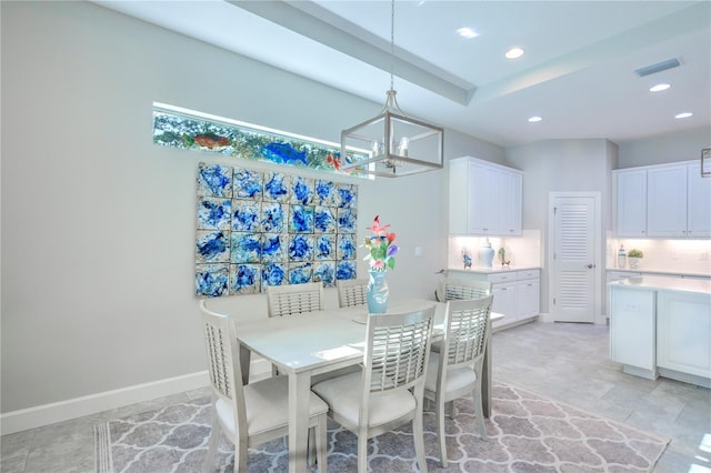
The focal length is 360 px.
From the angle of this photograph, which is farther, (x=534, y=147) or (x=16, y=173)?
(x=534, y=147)

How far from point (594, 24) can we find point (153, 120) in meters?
3.85

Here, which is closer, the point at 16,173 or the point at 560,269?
the point at 16,173

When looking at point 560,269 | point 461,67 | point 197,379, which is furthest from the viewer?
point 560,269

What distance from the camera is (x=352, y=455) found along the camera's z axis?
2.20m

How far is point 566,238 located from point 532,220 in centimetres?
58

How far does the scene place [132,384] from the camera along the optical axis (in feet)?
9.38

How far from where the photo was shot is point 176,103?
9.91ft

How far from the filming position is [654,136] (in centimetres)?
573

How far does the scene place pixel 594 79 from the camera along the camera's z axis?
3670 mm

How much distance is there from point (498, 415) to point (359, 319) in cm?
130

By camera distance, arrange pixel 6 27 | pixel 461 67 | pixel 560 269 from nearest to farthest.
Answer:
1. pixel 6 27
2. pixel 461 67
3. pixel 560 269

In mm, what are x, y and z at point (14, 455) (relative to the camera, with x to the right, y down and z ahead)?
(-2045, 1318, 2154)

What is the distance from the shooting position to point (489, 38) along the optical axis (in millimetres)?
3305

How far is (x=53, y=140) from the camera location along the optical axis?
8.36ft

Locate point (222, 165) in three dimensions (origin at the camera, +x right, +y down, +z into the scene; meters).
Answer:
(-1.20, -0.64, 3.23)

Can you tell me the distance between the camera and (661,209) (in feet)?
18.2

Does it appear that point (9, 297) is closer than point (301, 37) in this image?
Yes

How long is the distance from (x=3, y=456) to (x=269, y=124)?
3057 mm

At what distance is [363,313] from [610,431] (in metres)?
1.90

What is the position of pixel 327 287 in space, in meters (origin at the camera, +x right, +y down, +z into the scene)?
(-0.31, 0.56, 3.96)

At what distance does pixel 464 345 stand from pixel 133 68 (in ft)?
10.6

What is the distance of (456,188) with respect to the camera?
17.4 feet
